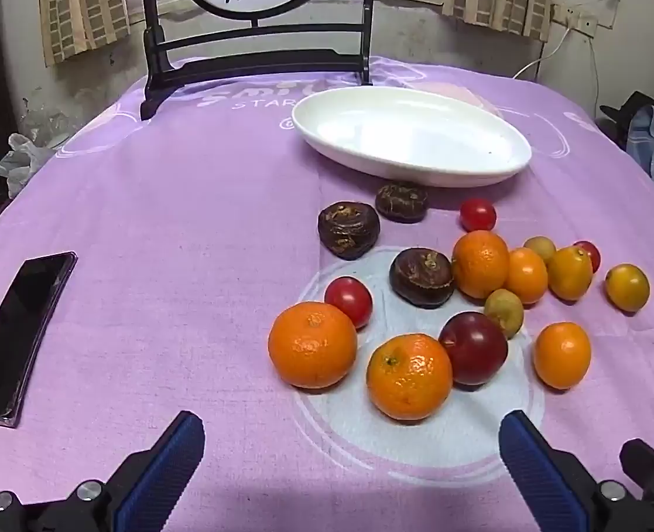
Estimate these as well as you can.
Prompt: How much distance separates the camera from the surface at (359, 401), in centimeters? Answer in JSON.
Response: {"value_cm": 17.8}

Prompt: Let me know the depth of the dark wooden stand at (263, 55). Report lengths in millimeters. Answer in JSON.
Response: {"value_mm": 512}

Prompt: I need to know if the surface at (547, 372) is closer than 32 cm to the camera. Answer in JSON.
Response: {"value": true}

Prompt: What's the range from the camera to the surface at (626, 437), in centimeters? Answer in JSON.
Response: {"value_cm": 14.7}

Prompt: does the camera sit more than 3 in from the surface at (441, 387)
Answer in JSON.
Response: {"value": true}

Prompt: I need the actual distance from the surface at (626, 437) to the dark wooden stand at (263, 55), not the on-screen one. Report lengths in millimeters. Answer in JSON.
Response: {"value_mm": 647}

